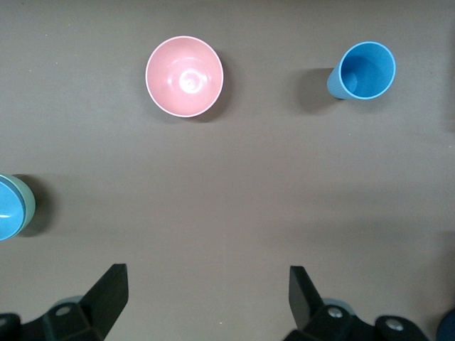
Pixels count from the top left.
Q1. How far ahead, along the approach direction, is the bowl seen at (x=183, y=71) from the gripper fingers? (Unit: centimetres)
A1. about 37.2 cm

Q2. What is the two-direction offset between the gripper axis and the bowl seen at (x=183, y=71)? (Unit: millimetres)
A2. left 70 mm, up 204 mm

